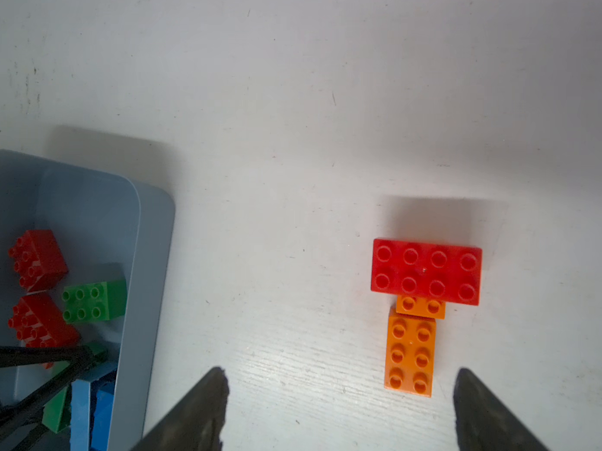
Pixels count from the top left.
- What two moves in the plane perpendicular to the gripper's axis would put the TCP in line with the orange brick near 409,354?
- Right: 5.0 cm / down: 7.6 cm
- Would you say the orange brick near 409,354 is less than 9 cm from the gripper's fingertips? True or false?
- False
